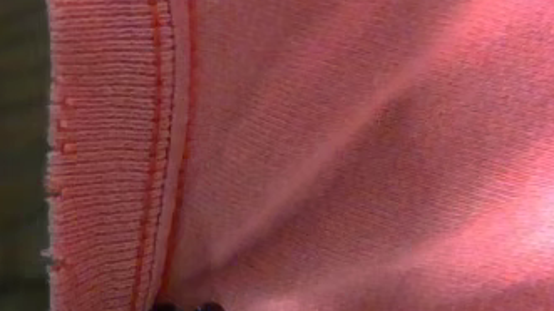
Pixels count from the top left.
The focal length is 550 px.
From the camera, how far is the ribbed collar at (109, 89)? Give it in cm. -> It's roughly 8.6cm from the lens.
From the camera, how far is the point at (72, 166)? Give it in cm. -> It's roughly 8.8cm from the lens.
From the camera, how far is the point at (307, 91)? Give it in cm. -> It's roughly 8.9cm from the lens.
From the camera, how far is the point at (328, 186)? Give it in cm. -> It's roughly 9.2cm from the lens.
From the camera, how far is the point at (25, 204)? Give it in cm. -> It's roughly 9.2cm from the lens.
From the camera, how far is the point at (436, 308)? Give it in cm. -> It's roughly 9.7cm from the lens.
